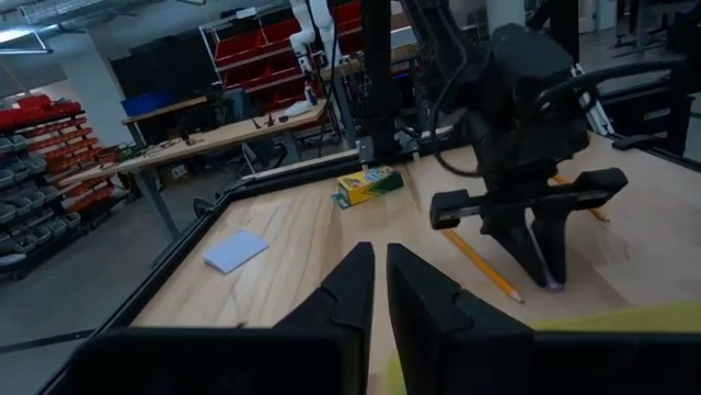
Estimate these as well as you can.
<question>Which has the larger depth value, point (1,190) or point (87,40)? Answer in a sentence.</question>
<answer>Point (87,40), it's more distant.</answer>
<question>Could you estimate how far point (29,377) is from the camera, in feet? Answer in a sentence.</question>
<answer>Its depth is about 6.4 ft.</answer>
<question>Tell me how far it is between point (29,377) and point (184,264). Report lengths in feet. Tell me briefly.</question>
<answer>7.2 ft</answer>
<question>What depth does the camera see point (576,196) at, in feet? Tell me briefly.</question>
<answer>Approximately 1.1 ft.</answer>
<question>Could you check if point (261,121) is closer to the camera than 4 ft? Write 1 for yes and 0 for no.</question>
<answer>0</answer>
